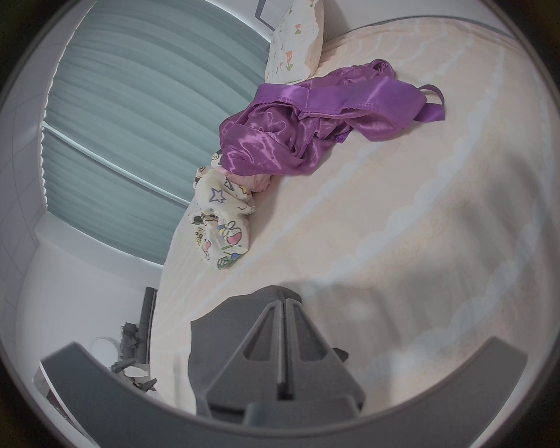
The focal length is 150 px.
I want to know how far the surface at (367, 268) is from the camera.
3.9 inches
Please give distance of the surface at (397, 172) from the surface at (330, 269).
4.0 inches
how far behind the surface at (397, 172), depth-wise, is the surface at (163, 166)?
45.6 inches
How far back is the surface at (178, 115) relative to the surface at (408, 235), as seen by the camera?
36.1 inches
